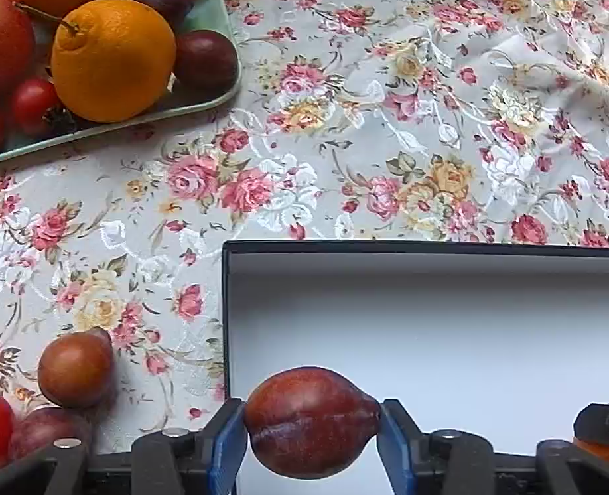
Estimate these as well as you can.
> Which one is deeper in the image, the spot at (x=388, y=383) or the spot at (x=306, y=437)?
Between the spot at (x=388, y=383) and the spot at (x=306, y=437), the one that lies farther from the camera is the spot at (x=388, y=383).
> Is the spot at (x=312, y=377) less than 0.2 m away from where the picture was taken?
Yes.
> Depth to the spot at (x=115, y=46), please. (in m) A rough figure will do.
From the lens, the spot at (x=115, y=46) is about 0.21 m away.
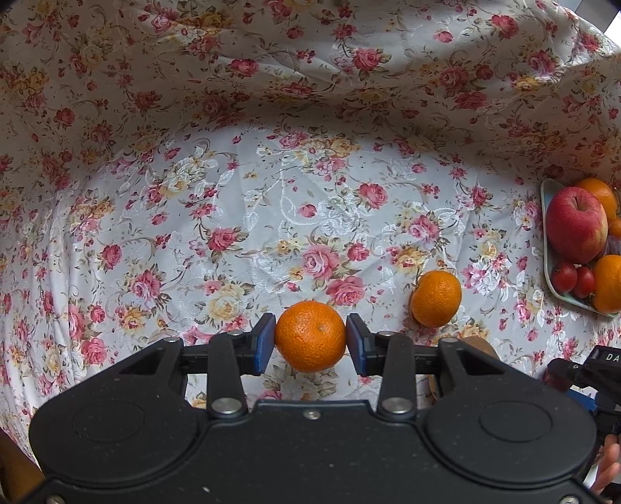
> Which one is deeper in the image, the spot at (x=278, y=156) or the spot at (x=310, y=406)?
Between the spot at (x=278, y=156) and the spot at (x=310, y=406), the one that lies farther from the camera is the spot at (x=278, y=156).
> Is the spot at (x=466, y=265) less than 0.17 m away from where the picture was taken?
No.
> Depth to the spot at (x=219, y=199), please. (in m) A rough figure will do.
From the lens, the spot at (x=219, y=199) is about 0.24 m away.
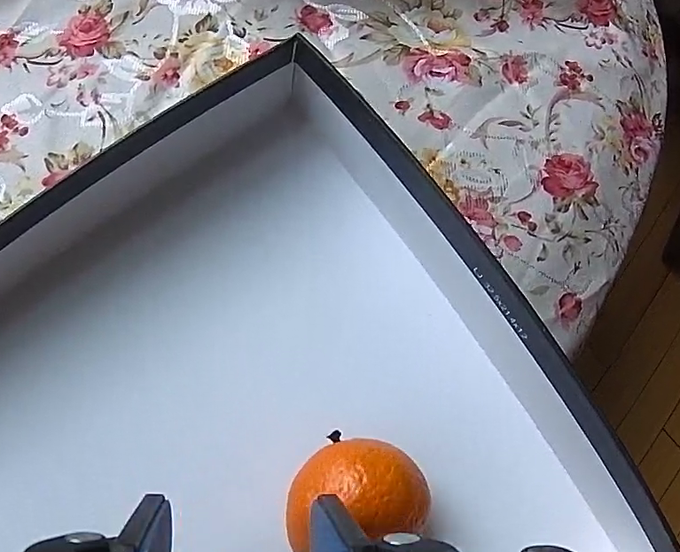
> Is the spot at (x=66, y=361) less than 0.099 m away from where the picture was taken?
No.
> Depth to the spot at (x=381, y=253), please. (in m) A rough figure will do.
From the lens, the spot at (x=381, y=253) is about 0.23 m away.
